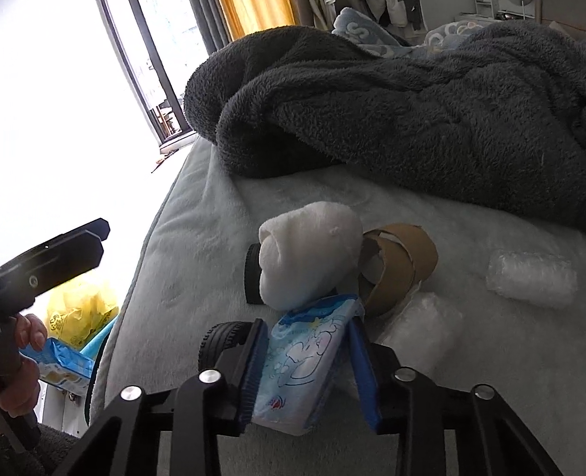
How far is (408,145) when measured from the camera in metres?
0.208

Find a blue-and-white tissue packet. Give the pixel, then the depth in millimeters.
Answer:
(304, 367), 99 millimeters

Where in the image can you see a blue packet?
(61, 358)

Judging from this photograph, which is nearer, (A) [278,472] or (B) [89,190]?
(A) [278,472]

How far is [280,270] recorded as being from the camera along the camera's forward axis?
5.09 inches

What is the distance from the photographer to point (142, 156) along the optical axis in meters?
1.803

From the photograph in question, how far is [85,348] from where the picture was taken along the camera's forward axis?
0.686 meters

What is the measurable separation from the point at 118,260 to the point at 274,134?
1.226 meters

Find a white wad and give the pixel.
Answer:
(308,257)

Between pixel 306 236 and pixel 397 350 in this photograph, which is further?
pixel 306 236

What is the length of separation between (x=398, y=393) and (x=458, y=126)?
22.1 centimetres

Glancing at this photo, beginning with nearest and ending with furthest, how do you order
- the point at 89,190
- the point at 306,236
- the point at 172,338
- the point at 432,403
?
the point at 432,403
the point at 306,236
the point at 172,338
the point at 89,190

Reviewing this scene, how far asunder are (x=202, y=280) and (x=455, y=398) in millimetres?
191

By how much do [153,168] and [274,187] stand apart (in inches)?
79.84

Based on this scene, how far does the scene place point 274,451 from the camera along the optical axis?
0.335ft

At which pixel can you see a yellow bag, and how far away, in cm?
[78,305], 75.4 cm

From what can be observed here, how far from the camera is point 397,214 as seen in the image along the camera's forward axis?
221 millimetres

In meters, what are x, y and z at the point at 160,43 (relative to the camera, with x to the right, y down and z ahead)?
(-1.101, -1.602, 1.590)

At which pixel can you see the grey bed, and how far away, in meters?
(202, 230), 0.262 meters

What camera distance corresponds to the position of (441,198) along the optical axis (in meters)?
0.223

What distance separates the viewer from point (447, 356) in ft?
0.392

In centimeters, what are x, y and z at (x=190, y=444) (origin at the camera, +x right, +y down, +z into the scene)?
(-2.5, 4.7, 4.6)

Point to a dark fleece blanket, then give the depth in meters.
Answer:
(440, 102), 0.214 meters
